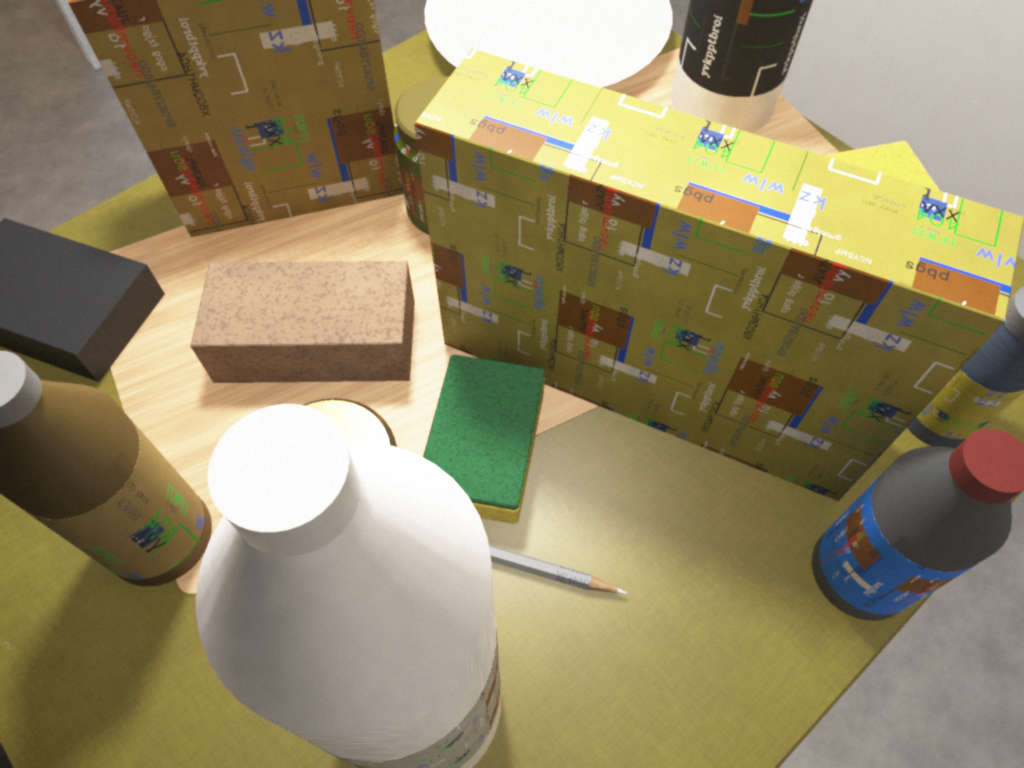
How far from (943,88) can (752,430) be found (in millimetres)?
695

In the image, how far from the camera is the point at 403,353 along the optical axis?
0.512m

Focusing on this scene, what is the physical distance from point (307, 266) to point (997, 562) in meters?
1.179

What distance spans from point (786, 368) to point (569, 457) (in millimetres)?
156

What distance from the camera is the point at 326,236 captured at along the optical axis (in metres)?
0.607

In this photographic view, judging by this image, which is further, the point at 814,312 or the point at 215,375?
the point at 215,375

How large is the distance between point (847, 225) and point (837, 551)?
0.612 feet

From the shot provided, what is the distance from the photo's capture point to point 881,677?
1.144m

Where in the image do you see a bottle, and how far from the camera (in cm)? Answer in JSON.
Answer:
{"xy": [96, 478], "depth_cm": 36.6}

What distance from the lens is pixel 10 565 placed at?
1.572 feet

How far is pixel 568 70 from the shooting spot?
27.43 inches

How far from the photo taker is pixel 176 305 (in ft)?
1.885

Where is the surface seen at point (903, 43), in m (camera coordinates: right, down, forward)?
(0.461, -0.401, 0.941)

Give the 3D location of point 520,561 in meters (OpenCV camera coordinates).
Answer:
(0.005, 0.105, 0.471)

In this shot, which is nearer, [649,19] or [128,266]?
[128,266]

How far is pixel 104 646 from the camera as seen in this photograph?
0.455m

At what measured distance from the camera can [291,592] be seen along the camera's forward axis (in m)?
0.189
